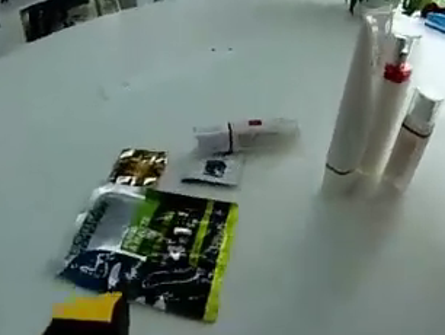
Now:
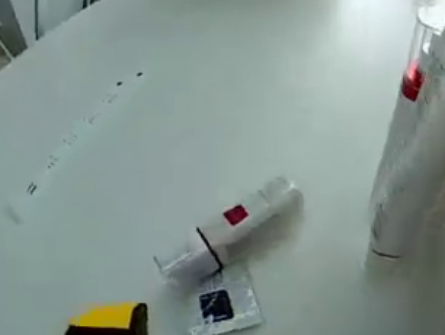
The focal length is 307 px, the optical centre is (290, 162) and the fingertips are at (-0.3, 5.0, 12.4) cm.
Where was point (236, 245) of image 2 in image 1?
[245, 137]
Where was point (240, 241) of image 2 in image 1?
[249, 135]
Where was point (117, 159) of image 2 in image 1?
[191, 86]
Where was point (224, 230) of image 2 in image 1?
[243, 126]
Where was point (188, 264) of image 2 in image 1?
[212, 136]
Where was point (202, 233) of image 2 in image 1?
[230, 124]
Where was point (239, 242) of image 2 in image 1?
[247, 136]
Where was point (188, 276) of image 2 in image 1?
[207, 145]
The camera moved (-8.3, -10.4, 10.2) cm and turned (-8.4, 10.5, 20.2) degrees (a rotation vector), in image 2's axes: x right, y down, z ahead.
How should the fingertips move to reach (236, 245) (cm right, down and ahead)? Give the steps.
Same point in image 1: (245, 137)
Lens distortion: small
With the camera's turn undone = (245, 137) rotated by (8.4, -10.5, -20.2) degrees = (170, 118)
Disparity in y = 118 - 245 = -127 px
Pixels from centre = 118 - 162 = -44 px
Depth = (focal length * move down - pixels from centre * move ahead) / disparity = (307 * (-10.4) - (-44) * 10.2) / (-127) = (-3192.8 - (-448.8)) / (-127) = -2744 / (-127) = 21.6 cm
Right of the camera: about -3.9 cm
Down from the camera: about 6.0 cm
Offset = (right, down, depth) - fingertips = (-3.9, 6.0, 21.6) - (-0.3, 5.0, 12.4) = (-3.6, 1.0, 9.2) cm
Would closing now pinch that exact spot? no
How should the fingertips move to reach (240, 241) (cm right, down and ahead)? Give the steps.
Same point in image 1: (249, 135)
Lens distortion: small
With the camera's turn undone = (249, 135) rotated by (8.4, -10.5, -20.2) degrees = (174, 115)
Disparity in y = 115 - 241 = -126 px
Pixels from centre = 115 - 162 = -47 px
Depth = (focal length * move down - pixels from centre * move ahead) / disparity = (307 * (-10.4) - (-47) * 10.2) / (-126) = (-3192.8 - (-479.4)) / (-126) = -2713.4 / (-126) = 21.5 cm
Right of the camera: about -3.6 cm
Down from the camera: about 5.7 cm
Offset = (right, down, depth) - fingertips = (-3.6, 5.7, 21.5) - (-0.3, 5.0, 12.4) = (-3.3, 0.7, 9.1) cm
Would closing now pinch that exact spot? no
